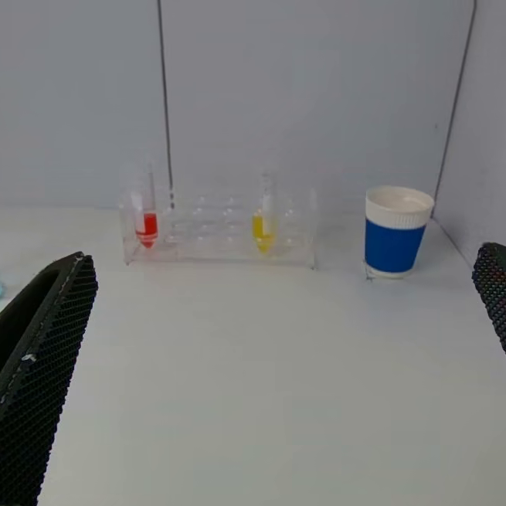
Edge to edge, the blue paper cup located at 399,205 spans 2.5 inches.
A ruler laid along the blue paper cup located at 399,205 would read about 4.3 inches.
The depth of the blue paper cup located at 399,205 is 23.5 inches.
